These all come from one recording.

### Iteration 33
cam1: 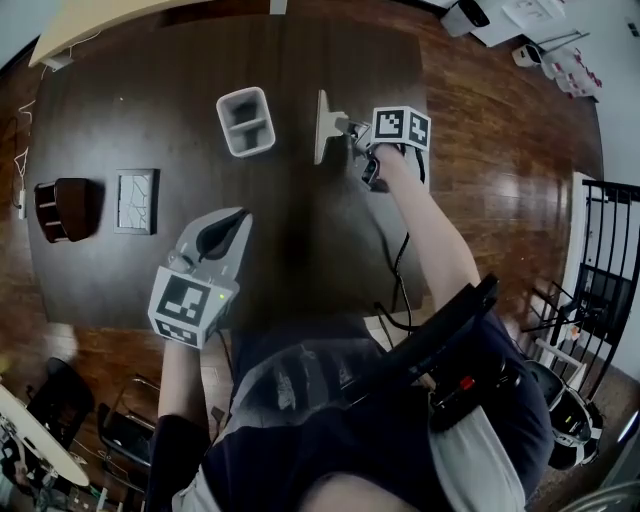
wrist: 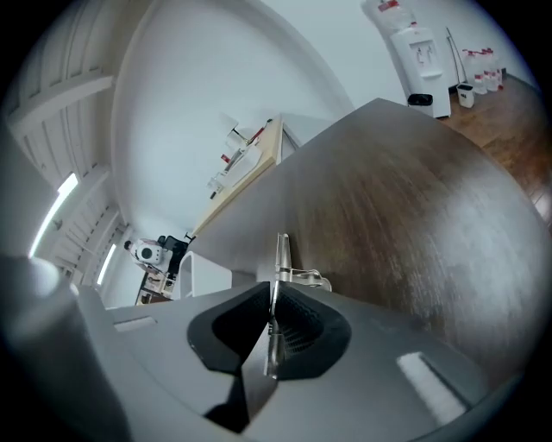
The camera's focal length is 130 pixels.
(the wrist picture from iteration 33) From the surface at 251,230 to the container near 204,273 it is 0.126 meters.
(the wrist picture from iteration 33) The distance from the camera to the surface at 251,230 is 0.279 meters.

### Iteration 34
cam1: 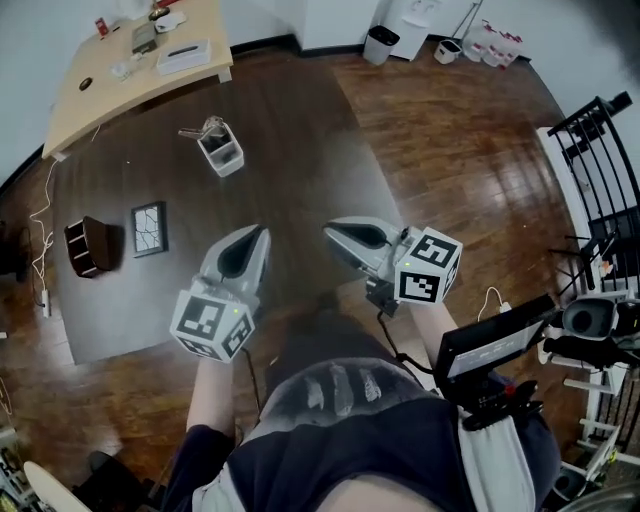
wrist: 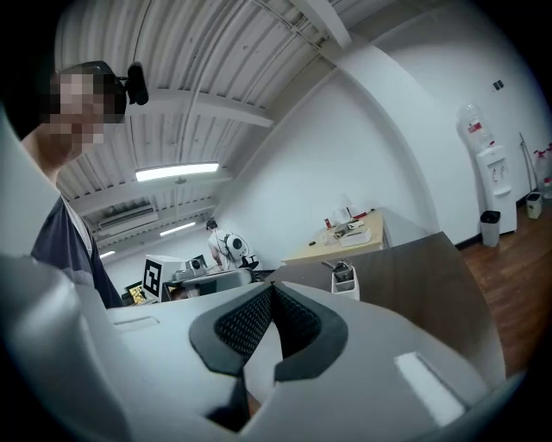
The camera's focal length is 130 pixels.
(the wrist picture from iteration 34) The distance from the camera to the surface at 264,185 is 2.653 meters.
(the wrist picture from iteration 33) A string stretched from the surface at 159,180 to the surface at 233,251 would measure 2.470 meters.
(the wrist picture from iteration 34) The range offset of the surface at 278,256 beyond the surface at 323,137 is 1.416 meters.
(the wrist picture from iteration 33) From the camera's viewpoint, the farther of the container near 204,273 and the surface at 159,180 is the surface at 159,180.
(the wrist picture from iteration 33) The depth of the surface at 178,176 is 1.704 meters.
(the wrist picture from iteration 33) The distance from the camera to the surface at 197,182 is 1.802 meters.
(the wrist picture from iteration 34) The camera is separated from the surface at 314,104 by 1.490 meters.
